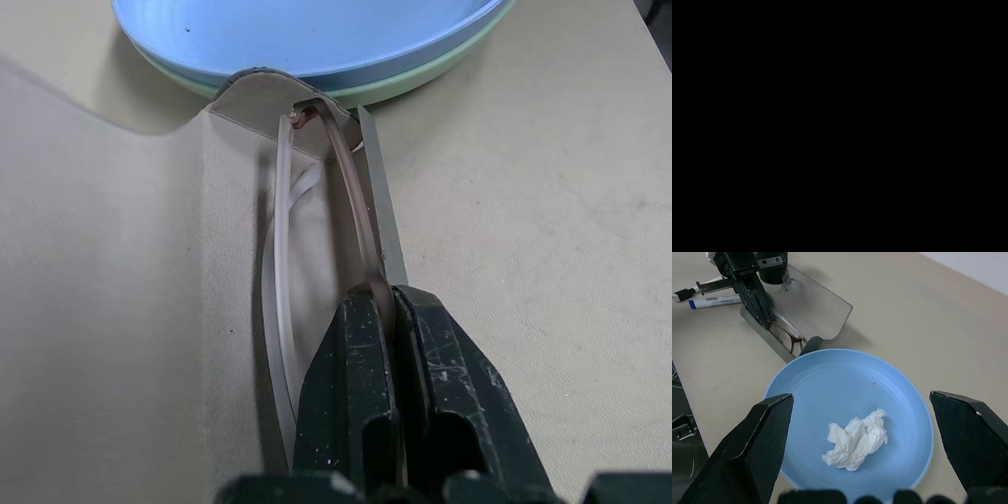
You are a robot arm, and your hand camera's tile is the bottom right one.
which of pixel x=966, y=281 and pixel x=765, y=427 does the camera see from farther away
pixel x=966, y=281
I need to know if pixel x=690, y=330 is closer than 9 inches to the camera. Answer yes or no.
no
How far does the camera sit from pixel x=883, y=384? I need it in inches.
11.1 inches
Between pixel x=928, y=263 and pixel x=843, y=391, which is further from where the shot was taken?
pixel x=928, y=263
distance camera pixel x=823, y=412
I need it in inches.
9.8 inches
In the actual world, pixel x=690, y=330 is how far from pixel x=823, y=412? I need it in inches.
10.2 inches
